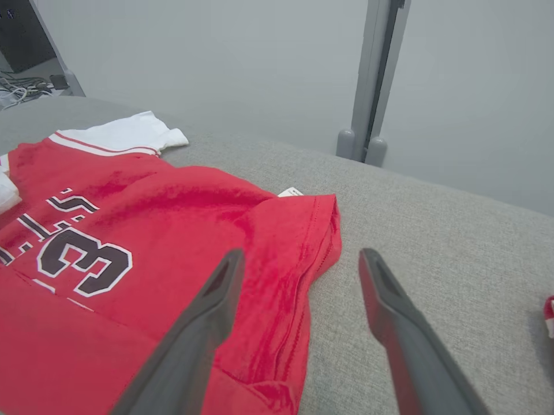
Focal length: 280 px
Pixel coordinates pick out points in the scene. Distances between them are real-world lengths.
[INFO] the point at column 482, row 270 distance from the point at column 544, row 359: 3 inches
[INFO] the point at column 254, row 110 to the point at column 19, row 18 straight line: 66 inches
[INFO] extra depth of the point at column 164, row 220 over the point at column 328, row 391: 4 inches
[INFO] viewer distance to the point at column 123, row 151: 14 inches
[INFO] the point at column 544, row 359 depth value: 6 inches
[INFO] the point at column 19, row 18 distance from viewpoint: 61 inches
[INFO] farther object (the point at column 254, row 110 | the point at column 482, row 270): the point at column 254, row 110
[INFO] spatial distance the point at column 328, row 391 to the point at column 123, row 151: 13 inches
